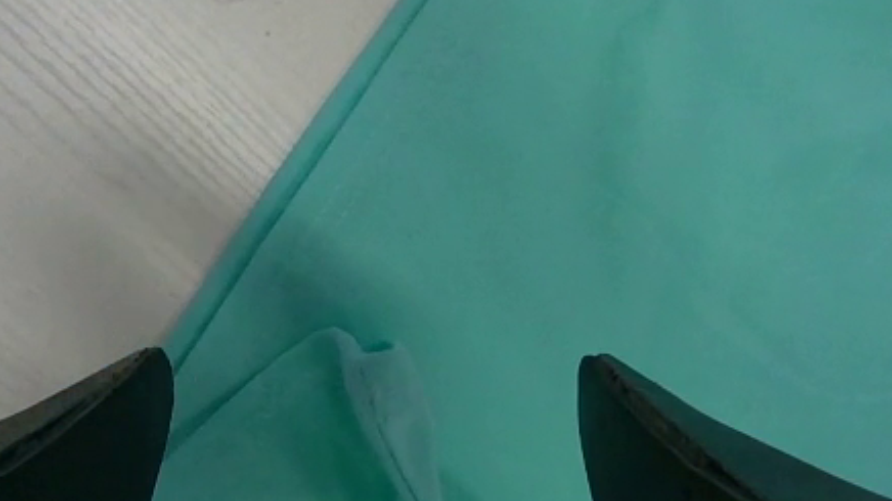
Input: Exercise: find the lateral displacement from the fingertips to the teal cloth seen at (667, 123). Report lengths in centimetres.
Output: right by 8.6
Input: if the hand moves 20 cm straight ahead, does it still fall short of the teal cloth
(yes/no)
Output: No
